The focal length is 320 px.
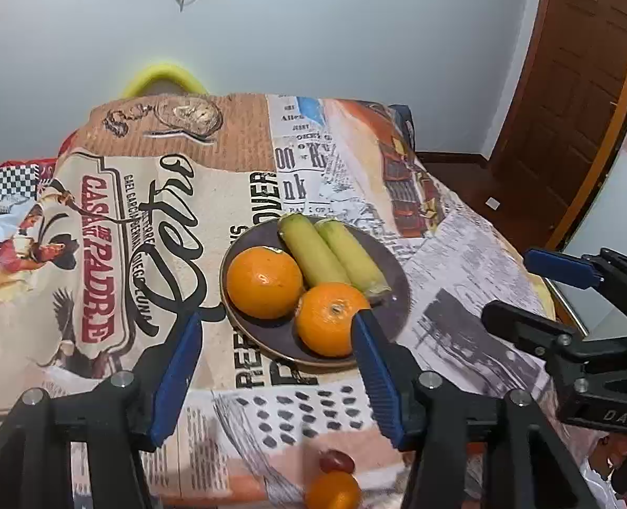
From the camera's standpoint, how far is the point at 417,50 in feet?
4.444

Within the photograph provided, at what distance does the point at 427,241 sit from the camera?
427 mm

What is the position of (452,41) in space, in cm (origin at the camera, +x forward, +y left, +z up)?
(136.7, -80.1, 113.3)

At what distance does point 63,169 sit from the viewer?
1.053 ft

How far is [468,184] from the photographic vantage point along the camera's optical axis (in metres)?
1.887

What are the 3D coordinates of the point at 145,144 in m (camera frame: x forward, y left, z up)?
(0.425, 0.254, 0.167)

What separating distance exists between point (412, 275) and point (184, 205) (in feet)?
0.955

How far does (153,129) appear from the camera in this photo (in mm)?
443

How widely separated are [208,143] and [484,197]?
1.826 meters

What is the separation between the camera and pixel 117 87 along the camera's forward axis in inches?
38.70

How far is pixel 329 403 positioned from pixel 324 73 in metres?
1.411

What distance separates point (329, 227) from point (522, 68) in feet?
7.059

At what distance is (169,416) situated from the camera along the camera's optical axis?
73 millimetres

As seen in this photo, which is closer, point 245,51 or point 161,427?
point 161,427

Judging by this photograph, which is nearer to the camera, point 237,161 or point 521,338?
point 521,338

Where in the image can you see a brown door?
(588, 69)

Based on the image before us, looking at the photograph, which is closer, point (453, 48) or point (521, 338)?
point (521, 338)

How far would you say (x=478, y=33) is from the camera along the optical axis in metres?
1.369
